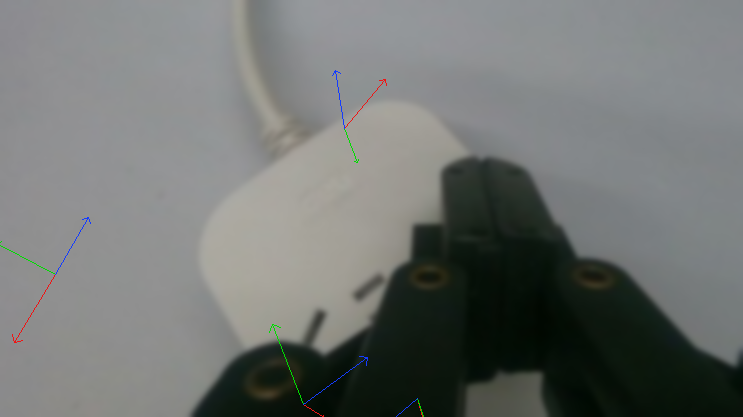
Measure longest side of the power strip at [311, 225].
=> 6.8 cm
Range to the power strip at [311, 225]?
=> 11.5 cm
